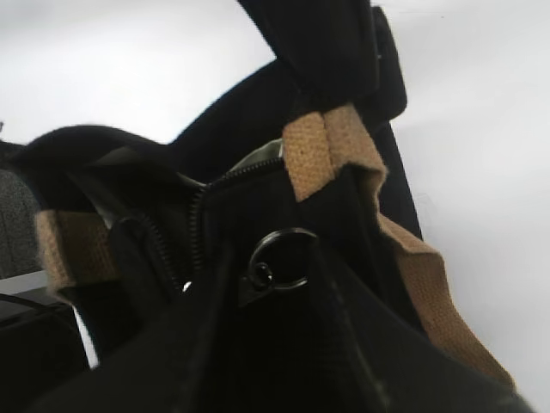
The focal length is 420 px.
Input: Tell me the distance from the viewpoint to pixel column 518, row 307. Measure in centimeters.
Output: About 30.8 centimeters.
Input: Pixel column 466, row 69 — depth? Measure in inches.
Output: About 13.8 inches.
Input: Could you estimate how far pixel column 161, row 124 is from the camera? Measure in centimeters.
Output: About 37.6 centimeters.
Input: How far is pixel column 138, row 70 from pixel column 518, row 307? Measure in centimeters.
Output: About 37.0 centimeters.
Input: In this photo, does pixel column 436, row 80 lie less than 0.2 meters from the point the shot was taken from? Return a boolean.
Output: False
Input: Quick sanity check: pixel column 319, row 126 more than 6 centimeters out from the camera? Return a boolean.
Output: True
